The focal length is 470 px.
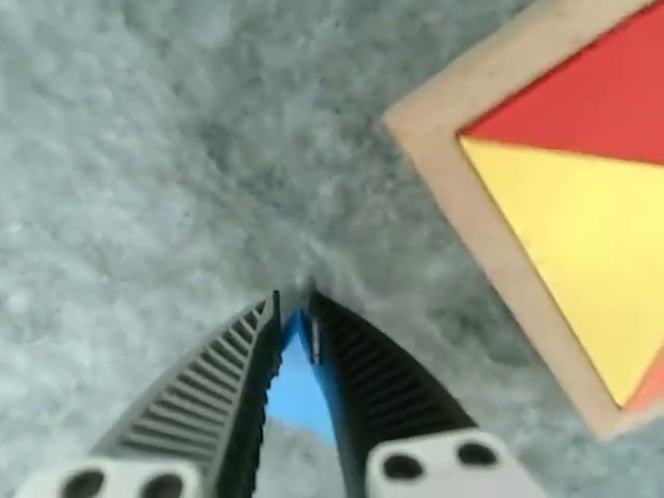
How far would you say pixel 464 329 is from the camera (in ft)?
0.424

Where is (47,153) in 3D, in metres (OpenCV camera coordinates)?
(-0.062, -0.021, 0.102)

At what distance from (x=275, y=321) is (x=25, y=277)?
0.063 meters

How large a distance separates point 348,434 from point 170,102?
75mm

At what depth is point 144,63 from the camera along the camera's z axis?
0.094m

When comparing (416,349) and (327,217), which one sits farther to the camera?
(416,349)

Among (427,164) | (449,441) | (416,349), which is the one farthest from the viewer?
(416,349)

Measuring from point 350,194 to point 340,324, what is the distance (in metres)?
0.031

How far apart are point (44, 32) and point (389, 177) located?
7.6cm

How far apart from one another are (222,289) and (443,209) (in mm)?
59

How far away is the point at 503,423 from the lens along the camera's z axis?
0.486ft

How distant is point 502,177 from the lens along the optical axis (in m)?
0.098

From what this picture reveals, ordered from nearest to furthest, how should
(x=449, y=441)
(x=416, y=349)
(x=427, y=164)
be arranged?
(x=449, y=441)
(x=427, y=164)
(x=416, y=349)

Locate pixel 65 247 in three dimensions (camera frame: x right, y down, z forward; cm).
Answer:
(-6.4, -0.1, 11.3)

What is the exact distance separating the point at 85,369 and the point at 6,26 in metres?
0.087

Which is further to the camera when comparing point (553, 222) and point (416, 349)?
point (416, 349)

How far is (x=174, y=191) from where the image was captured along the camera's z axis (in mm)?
108

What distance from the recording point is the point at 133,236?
0.112 m

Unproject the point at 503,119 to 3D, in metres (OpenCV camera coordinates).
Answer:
(0.034, -0.026, 0.092)

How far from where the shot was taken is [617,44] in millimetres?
86

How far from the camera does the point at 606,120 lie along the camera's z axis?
3.67 inches

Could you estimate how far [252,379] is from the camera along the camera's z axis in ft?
0.315
